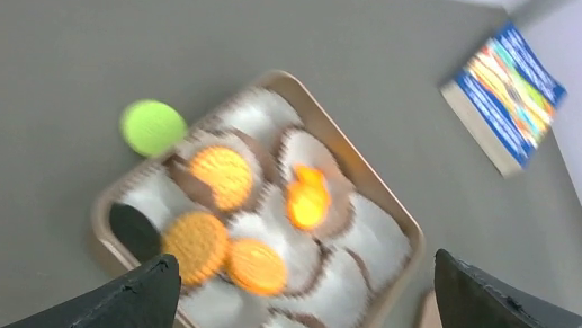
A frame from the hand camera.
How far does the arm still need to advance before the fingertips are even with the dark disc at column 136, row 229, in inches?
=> Approx. 3.3 inches.
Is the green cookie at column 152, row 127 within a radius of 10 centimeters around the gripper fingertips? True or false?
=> False
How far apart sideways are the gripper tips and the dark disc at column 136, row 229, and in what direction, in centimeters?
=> Around 10.6 centimeters to the left.
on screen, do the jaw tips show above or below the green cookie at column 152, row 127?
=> In the picture, the jaw tips are below the green cookie at column 152, row 127.
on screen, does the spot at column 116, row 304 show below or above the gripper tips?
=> In the frame, the spot at column 116, row 304 is below the gripper tips.
